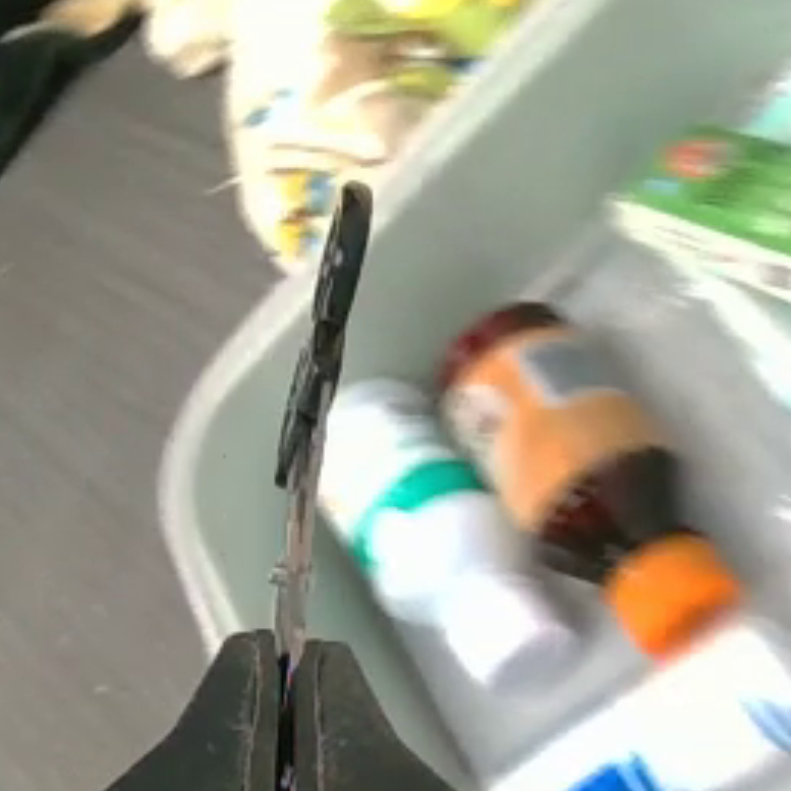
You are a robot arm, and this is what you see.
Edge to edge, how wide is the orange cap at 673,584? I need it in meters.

0.03 meters

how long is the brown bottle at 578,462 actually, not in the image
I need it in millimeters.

103 millimeters

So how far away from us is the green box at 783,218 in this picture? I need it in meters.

0.28 meters

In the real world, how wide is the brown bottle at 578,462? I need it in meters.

0.04 meters

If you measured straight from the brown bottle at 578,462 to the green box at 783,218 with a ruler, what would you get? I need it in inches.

3 inches

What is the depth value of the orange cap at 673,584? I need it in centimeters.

29 centimeters

